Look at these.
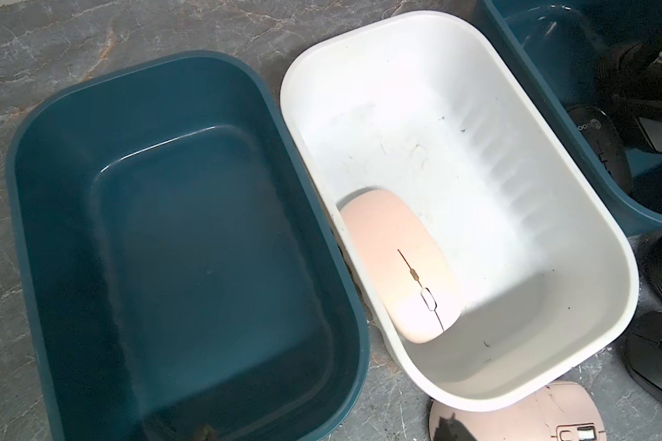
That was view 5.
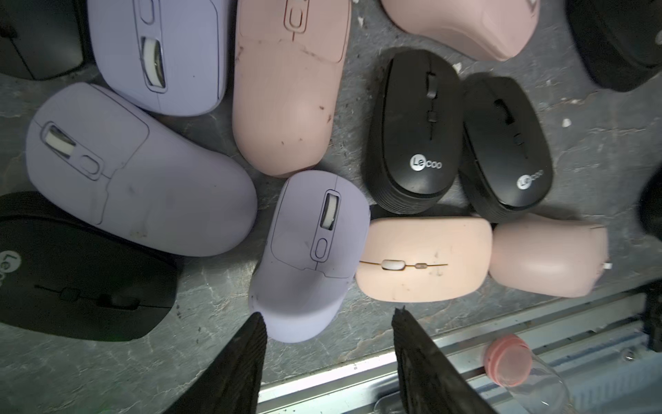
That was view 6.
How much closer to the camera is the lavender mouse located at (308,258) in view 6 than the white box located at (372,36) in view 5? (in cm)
13.8 centimetres

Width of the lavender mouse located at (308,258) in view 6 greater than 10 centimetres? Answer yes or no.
No

